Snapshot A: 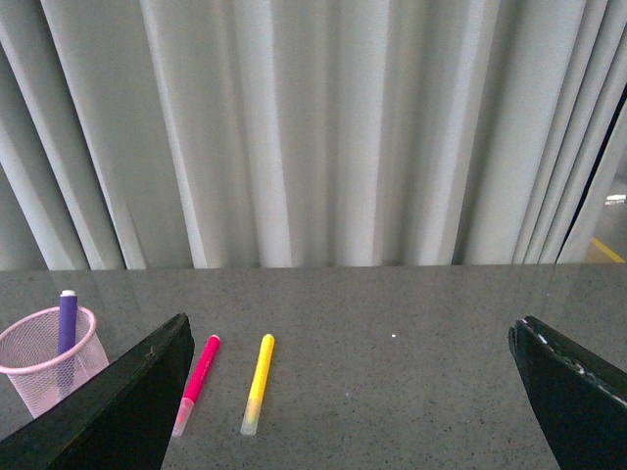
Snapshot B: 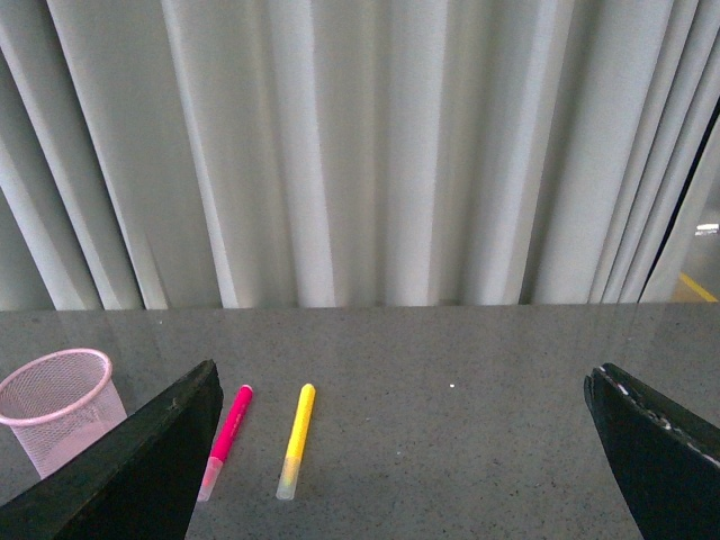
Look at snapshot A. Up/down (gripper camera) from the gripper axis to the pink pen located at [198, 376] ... Down.
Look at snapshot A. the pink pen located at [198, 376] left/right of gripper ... Left.
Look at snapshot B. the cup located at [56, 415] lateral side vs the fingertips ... Left.
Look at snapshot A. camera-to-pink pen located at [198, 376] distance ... 44.3 centimetres.
